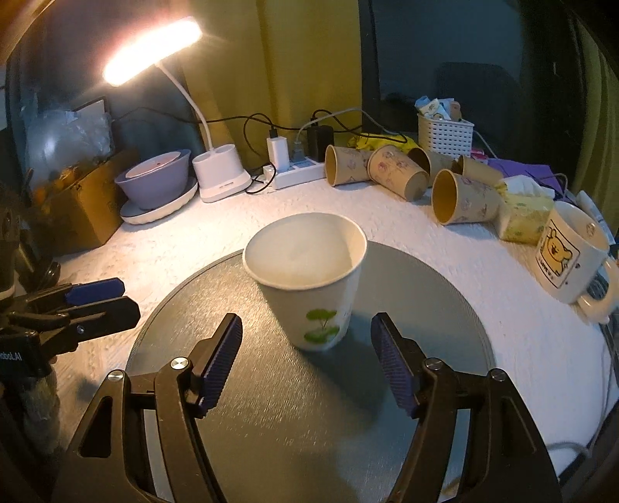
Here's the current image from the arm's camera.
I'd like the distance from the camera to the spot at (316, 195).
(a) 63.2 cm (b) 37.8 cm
b
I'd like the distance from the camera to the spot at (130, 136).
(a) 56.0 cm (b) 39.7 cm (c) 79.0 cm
b
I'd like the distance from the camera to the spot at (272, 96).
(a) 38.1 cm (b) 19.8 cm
a
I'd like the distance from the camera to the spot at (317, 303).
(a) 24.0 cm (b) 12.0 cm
b
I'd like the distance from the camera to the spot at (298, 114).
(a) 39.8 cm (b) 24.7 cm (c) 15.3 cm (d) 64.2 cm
a
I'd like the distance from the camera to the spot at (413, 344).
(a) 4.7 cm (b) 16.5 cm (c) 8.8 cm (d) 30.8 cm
c
